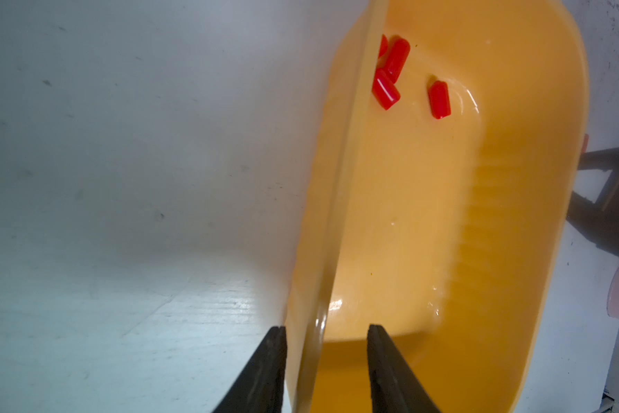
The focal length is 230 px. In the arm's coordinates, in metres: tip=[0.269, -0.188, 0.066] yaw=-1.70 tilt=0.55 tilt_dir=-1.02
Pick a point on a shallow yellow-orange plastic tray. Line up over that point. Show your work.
Shallow yellow-orange plastic tray: pixel (437, 201)
Going straight down, the gripper lands at: (290, 281)
Offset right in the picture ~ 0.120 m
Offset up in the picture ~ 0.040 m
Picture right, in the arm's axes = (cos(yaw), sin(yaw)) = (cos(-1.70), sin(-1.70)) = (-0.129, -0.992)
Picture up, in the arm's axes = (-sin(yaw), cos(yaw)) = (0.992, -0.129)
Move = offset right * picture right + offset up * picture up = 0.120 * (-0.129, -0.992) + 0.040 * (0.992, -0.129) = (0.024, -0.124) m
Goal = tip + move = (0.269, -0.188) + (0.024, -0.124) = (0.293, -0.312) m
Distance to move = sqrt(0.024**2 + (-0.124)**2) = 0.126 m
Already lined up (within 0.02 m)? 0.126 >= 0.02, so no
